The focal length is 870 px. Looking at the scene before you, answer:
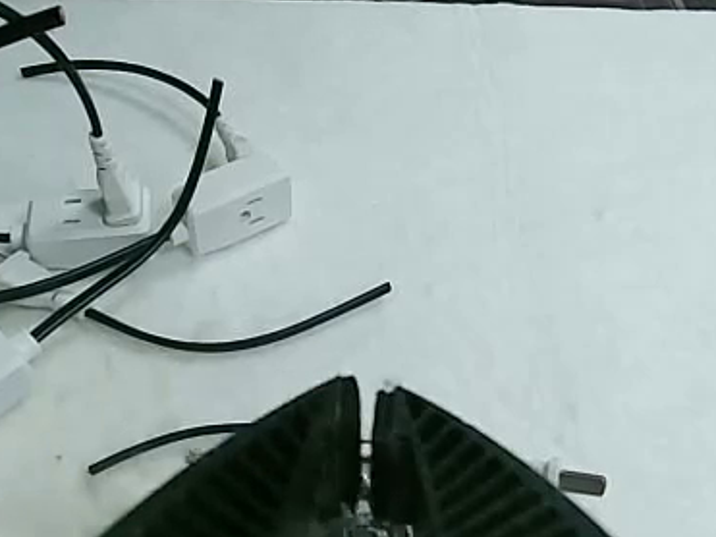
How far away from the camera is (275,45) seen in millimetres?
448

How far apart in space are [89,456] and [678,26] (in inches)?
14.64

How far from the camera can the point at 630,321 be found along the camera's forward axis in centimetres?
34.0

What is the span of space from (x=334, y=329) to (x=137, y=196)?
97 mm

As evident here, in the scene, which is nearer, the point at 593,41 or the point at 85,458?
the point at 85,458

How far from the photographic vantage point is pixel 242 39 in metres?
0.45

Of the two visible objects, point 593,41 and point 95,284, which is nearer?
point 95,284

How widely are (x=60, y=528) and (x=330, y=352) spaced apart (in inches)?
4.23

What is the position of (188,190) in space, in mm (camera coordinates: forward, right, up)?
(357, -68, 31)

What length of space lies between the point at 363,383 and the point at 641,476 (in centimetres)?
10.4

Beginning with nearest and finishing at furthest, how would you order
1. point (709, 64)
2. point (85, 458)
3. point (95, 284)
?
point (85, 458) → point (95, 284) → point (709, 64)

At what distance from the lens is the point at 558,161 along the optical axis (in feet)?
1.31

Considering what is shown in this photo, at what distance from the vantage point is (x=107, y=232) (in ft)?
1.16

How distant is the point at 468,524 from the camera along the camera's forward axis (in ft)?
0.33

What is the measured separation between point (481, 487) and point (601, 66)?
1.246 feet

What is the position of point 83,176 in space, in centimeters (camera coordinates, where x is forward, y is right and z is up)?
(38.4, -11.7, 3.9)

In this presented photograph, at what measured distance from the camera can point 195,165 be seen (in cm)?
35.9

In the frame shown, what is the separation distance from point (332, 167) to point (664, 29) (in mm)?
212

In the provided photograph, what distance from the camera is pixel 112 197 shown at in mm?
346

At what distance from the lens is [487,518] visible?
100 mm

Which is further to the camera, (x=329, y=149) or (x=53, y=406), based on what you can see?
(x=329, y=149)

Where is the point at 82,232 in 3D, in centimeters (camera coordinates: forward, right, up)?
(35.3, -10.8, 1.4)

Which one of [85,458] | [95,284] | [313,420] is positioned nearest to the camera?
[313,420]
